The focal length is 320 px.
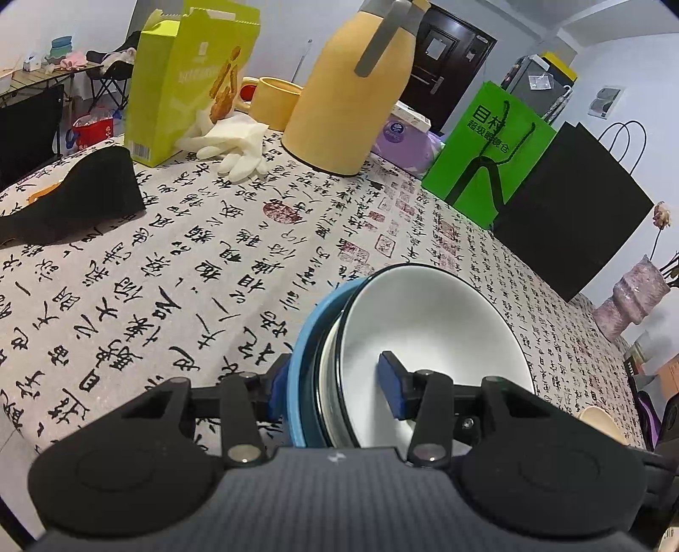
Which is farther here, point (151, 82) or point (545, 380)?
point (545, 380)

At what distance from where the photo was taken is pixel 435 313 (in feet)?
0.57

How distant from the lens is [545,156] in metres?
0.53

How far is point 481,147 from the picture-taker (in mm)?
563

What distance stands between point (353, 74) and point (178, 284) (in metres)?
0.35

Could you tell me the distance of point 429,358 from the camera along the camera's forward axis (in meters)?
0.18

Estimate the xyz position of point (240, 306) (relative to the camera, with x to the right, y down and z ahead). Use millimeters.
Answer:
(-77, 19, 243)

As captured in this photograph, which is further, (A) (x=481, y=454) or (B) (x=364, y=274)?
(B) (x=364, y=274)

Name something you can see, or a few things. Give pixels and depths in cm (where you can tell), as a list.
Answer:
- yellow jug (343, 98): 39.9 cm
- black bag (573, 208): 54.0 cm
- calligraphy tablecloth (190, 255): 25.5 cm
- blue plate (305, 340)
- white bowl (437, 331): 17.8 cm
- green snack box (186, 81): 27.3 cm

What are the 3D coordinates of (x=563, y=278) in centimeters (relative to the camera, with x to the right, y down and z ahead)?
(53.3, -1.1, 61.4)

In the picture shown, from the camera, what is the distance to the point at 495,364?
0.16 meters

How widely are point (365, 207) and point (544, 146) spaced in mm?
427

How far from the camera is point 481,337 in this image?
0.17 meters

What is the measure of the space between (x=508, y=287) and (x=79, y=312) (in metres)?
0.59

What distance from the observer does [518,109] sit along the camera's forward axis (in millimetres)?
489

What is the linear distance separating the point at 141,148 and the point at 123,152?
0.227 feet

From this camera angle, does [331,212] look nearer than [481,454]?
No

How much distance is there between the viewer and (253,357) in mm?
220
